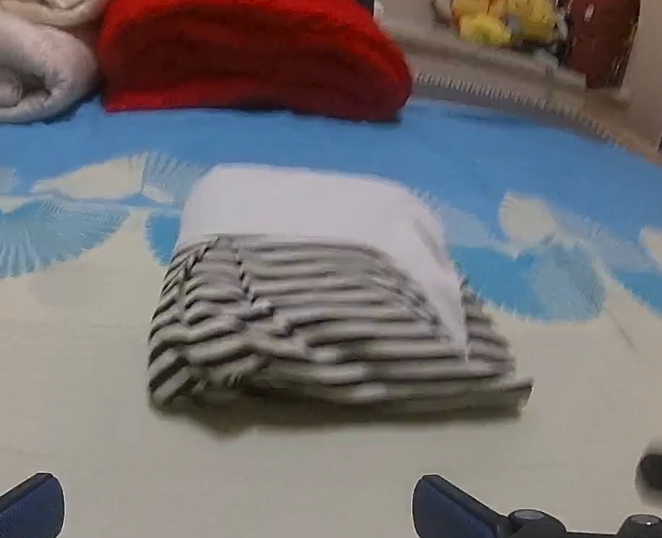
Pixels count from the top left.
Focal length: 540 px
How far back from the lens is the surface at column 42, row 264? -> 453 mm
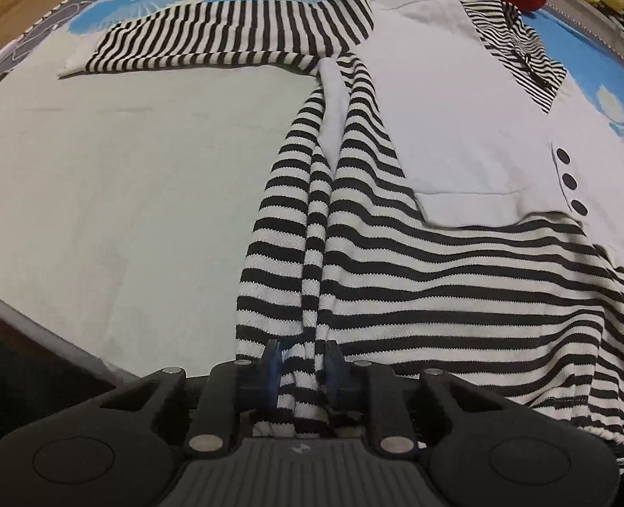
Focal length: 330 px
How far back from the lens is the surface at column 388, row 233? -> 203 mm
